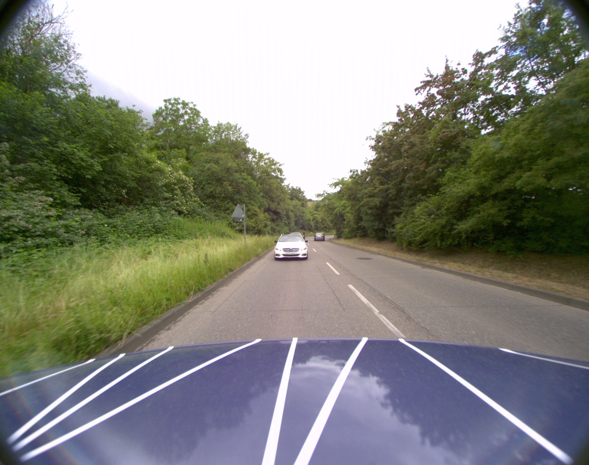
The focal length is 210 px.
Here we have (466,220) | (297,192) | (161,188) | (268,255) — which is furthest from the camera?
(297,192)

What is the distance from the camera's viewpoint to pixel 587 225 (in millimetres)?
5100

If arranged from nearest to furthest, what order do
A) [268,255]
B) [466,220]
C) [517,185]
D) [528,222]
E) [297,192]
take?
[517,185] → [528,222] → [466,220] → [268,255] → [297,192]

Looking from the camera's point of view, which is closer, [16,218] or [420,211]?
[16,218]

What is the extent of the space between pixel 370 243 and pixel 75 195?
70.7 feet

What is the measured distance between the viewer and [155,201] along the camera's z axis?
1714 centimetres

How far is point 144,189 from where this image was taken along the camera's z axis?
1835 cm

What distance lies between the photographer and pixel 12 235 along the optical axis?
20.3ft

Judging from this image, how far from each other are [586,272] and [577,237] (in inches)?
39.6

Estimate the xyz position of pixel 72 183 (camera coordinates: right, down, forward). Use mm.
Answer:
(-11354, -2609, 10519)

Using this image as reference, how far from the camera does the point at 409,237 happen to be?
11294mm

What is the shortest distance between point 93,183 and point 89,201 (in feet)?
3.78

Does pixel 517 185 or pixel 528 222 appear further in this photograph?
pixel 528 222

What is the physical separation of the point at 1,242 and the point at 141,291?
6.17 metres

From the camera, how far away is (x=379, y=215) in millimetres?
17319

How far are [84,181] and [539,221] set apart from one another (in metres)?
19.8

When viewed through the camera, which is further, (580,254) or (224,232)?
(224,232)

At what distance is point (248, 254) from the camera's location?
10.7 m

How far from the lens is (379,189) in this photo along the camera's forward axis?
47.7ft

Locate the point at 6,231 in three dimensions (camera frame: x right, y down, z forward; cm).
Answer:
(-864, -8, 617)

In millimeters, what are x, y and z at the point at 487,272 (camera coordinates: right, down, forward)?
(6549, 1290, 7066)

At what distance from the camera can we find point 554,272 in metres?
5.73

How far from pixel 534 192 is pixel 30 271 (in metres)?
11.9
